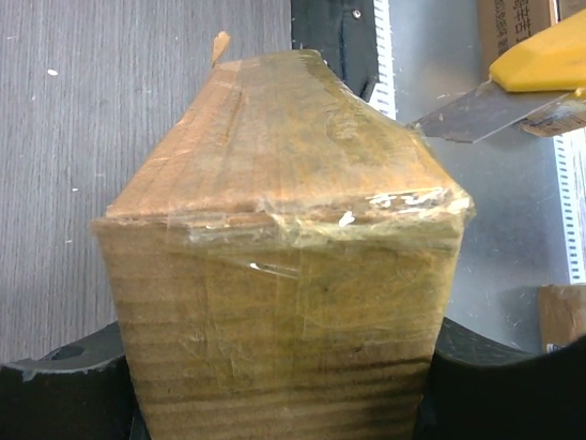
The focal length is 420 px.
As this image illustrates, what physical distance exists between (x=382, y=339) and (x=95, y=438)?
0.046 metres

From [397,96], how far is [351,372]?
43.5 cm

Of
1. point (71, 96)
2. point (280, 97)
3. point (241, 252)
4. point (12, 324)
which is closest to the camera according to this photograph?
point (241, 252)

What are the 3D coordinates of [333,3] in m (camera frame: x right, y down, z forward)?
(0.041, -0.221, 0.429)

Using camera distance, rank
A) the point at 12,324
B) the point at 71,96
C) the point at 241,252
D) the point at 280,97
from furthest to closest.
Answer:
the point at 71,96
the point at 12,324
the point at 280,97
the point at 241,252

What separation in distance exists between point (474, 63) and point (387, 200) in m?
0.576

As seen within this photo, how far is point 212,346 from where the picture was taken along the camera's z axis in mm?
65

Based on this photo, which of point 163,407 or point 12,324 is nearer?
point 163,407

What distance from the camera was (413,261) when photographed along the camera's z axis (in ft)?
0.198

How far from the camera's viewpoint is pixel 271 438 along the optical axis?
75 millimetres

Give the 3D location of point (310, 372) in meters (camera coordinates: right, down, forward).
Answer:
(0.003, 0.025, 0.068)

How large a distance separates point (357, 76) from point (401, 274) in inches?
15.88

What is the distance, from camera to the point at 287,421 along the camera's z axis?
0.240 ft

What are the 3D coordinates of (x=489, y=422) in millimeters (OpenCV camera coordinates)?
(25, 26, 52)

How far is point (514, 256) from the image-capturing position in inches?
20.90

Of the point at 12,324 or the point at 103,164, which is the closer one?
the point at 12,324

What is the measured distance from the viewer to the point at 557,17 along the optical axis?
0.480 m

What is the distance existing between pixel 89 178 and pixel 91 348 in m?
0.236

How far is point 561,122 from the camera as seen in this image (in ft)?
1.820

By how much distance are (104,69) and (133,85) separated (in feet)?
0.070

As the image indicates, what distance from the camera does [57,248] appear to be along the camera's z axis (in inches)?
10.60

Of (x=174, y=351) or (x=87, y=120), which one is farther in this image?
(x=87, y=120)

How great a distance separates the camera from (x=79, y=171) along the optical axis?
11.15 inches
